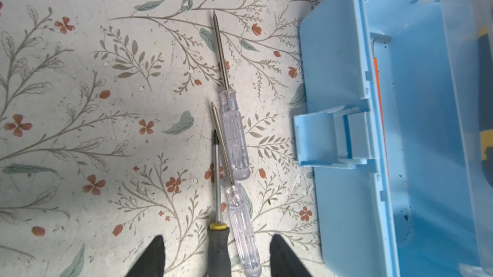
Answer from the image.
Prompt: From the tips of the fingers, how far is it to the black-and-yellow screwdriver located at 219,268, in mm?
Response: Estimated at 76 mm.

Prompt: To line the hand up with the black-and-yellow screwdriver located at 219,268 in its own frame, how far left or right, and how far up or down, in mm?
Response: Move 3 mm to the right and 69 mm down.

